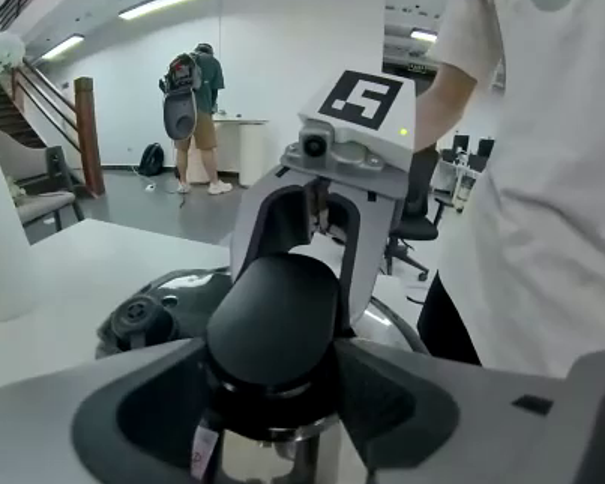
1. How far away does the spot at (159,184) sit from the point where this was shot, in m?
Approximately 2.457 m
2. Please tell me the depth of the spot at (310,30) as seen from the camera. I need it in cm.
Approximately 202.4 cm
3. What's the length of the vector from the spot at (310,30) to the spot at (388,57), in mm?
Approximately 2412 mm
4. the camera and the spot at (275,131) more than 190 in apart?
No
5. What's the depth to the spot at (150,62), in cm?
Approximately 218.1 cm
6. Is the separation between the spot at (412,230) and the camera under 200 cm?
Yes
